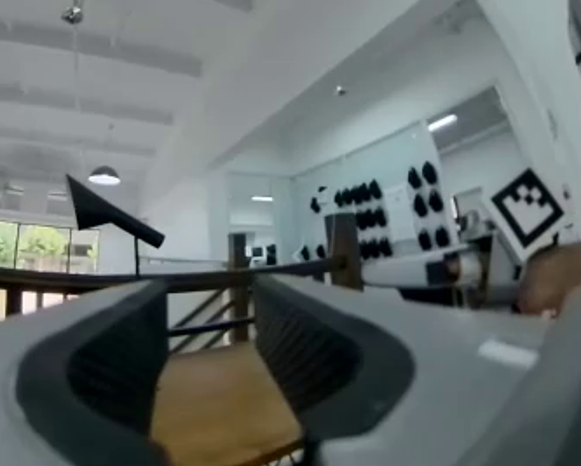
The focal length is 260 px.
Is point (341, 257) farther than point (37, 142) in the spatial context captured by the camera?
No

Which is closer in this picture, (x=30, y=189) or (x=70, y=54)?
(x=70, y=54)

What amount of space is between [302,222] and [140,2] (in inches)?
174.54

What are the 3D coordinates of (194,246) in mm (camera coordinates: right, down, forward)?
(-1618, 296, 4459)

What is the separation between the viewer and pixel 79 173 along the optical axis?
220.72 inches

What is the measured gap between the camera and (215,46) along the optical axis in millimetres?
3017

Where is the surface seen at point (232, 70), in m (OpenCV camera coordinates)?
(-0.605, -1.930, 2.713)

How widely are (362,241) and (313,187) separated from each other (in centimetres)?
133.8

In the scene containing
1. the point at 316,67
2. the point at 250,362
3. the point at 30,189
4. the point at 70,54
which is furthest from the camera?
the point at 30,189

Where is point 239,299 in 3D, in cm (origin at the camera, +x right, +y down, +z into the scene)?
(-52.9, 74.7, 299.5)

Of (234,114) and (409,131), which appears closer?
(234,114)

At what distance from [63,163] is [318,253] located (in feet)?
21.812

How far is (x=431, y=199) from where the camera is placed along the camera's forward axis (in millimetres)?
3322

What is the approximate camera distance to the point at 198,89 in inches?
143.50

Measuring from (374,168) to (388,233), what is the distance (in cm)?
92.0

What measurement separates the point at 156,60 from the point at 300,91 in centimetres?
268.4

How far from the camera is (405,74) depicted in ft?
10.386

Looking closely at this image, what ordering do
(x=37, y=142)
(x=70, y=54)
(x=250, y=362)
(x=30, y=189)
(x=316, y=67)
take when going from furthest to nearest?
1. (x=30, y=189)
2. (x=37, y=142)
3. (x=70, y=54)
4. (x=316, y=67)
5. (x=250, y=362)

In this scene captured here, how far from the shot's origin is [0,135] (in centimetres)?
320.9

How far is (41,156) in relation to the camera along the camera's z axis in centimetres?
450.2

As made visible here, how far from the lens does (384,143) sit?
3.704m

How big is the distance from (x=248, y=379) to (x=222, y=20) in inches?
142.17

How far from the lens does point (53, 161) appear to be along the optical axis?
486.4 cm
